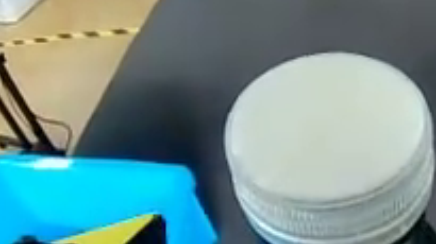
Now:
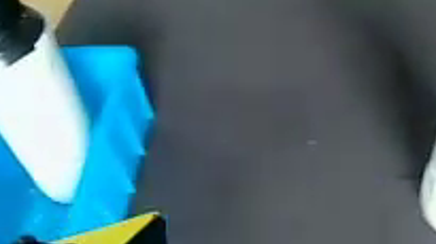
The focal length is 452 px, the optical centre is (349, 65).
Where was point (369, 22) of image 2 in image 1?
out of view
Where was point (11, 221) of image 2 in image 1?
out of view
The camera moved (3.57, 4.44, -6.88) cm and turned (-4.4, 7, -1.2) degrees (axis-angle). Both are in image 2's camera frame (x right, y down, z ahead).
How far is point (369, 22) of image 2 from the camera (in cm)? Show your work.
In image 1: out of view, so can't triangulate
Depth ≈ 43.9 cm
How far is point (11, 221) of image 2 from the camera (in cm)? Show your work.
In image 1: out of view, so can't triangulate
Depth ≈ 24.8 cm
